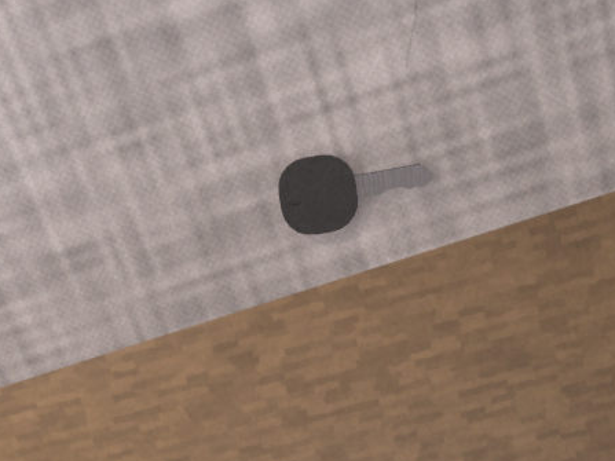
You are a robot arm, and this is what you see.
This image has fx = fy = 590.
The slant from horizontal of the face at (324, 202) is 0 degrees.
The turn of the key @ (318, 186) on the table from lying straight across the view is 9 degrees.
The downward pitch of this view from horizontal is 78 degrees.
